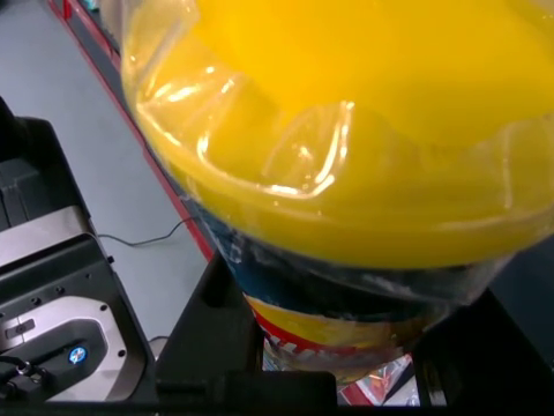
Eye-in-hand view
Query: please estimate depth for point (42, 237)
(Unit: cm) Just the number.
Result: 48.0
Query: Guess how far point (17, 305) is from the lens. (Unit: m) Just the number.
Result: 0.451
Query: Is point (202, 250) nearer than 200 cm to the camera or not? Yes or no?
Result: yes
